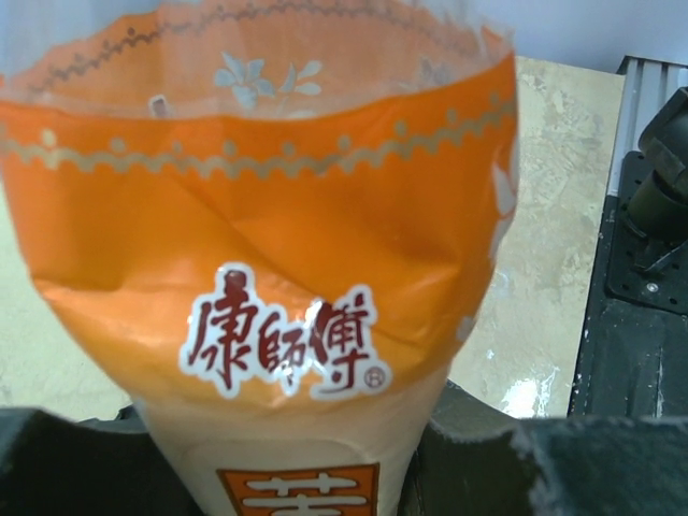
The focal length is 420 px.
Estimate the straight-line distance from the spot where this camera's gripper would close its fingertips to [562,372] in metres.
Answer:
0.297

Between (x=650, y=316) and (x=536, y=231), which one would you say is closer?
(x=650, y=316)

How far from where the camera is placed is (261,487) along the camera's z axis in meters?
0.061

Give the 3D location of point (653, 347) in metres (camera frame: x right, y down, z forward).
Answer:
(0.264, 0.075, 0.362)

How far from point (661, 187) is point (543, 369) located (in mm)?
200

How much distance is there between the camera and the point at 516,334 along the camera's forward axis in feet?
1.255

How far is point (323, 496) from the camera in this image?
0.210ft

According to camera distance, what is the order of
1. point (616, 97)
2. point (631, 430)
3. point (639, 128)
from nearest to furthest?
point (631, 430)
point (639, 128)
point (616, 97)

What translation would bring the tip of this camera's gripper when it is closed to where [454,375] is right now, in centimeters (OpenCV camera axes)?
(9.9, 7.6, 21.8)

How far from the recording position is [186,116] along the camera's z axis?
46 mm

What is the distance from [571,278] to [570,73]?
1.106ft

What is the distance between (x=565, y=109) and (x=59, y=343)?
64.5 centimetres

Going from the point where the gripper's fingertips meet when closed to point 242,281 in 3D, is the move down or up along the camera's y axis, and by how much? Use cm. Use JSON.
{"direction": "up", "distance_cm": 2.2}

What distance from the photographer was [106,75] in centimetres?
4.7

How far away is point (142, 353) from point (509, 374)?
0.366 meters

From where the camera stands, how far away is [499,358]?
14.67 inches

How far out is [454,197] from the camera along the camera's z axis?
0.050 metres

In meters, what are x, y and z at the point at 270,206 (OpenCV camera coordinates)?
(-0.009, -0.006, 0.048)

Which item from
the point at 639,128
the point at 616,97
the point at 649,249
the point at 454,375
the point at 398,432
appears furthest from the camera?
the point at 616,97

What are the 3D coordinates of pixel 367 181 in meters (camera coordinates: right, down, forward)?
(0.002, -0.009, 0.048)

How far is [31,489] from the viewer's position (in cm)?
3.4

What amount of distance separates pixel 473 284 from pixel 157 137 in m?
0.042

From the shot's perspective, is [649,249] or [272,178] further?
[649,249]

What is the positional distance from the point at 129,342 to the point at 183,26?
0.037 m

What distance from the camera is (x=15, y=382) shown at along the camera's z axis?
390mm

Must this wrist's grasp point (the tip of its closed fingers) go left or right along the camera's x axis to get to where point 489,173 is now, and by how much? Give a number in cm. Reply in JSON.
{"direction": "right", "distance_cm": 2.5}
